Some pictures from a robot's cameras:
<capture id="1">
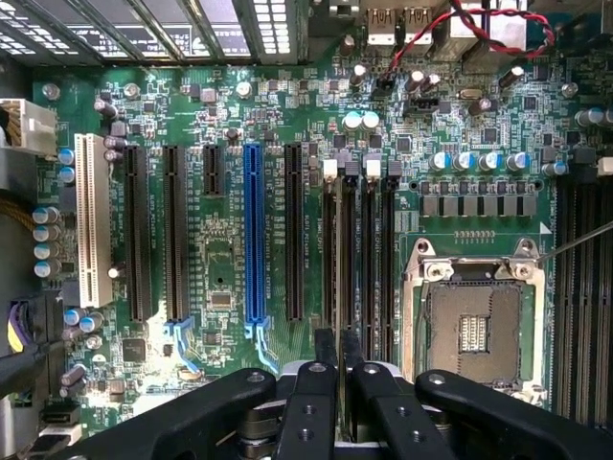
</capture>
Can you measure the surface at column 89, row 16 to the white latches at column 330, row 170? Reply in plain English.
Looks like 0.118 metres.
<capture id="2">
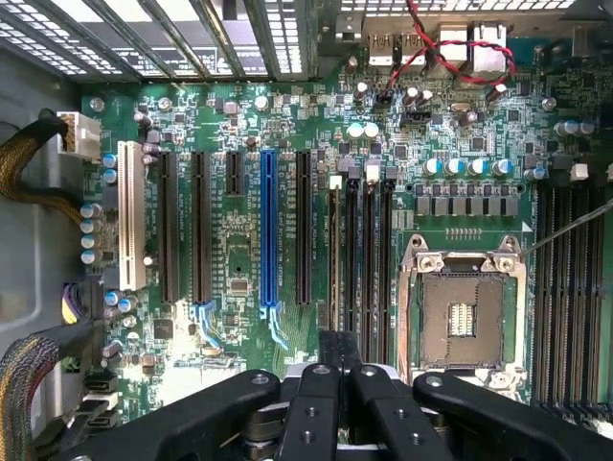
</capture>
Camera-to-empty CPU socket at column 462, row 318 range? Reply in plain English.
The depth is 0.226 metres.
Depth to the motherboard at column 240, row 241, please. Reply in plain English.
The camera is 0.227 metres from the motherboard at column 240, row 241.
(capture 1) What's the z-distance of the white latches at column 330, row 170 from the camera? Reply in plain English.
Estimated at 0.181 metres.
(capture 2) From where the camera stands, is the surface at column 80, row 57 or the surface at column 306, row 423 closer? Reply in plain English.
The surface at column 306, row 423 is closest.
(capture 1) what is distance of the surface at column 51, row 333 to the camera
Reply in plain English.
I'd say 0.188 metres.
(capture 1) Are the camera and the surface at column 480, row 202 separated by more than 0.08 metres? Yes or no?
Yes
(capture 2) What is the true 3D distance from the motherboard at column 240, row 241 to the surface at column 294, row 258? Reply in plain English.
About 0.034 metres, straight-line.
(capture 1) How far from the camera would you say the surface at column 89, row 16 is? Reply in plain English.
Approximately 0.148 metres.
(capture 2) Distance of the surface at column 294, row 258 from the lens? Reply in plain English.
I'd say 0.227 metres.
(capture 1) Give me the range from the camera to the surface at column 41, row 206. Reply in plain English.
Its depth is about 0.194 metres.
